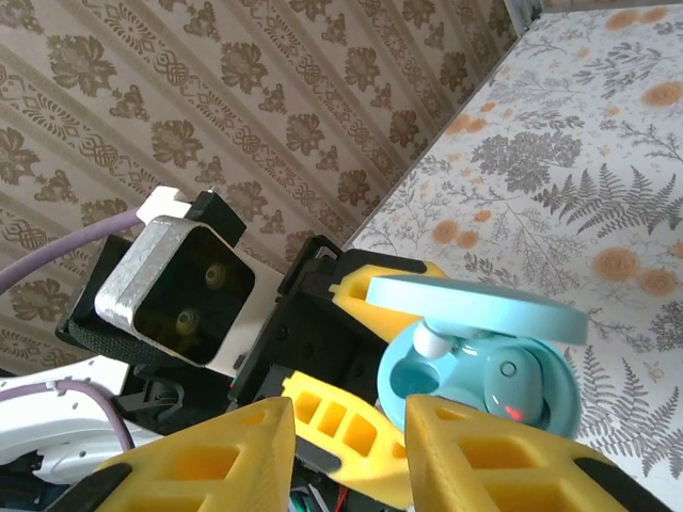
the case located at (x=480, y=379) left or right of hand ... right
forward end effector travel left to the case located at (x=480, y=379) ... 2.2 centimeters
